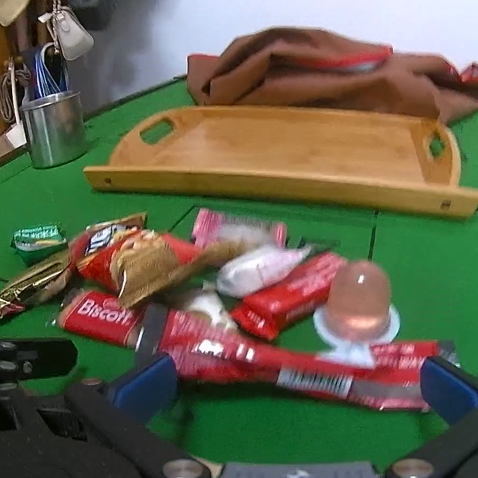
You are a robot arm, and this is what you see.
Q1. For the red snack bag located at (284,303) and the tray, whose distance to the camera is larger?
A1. tray

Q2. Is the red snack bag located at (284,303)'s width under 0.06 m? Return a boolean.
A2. True

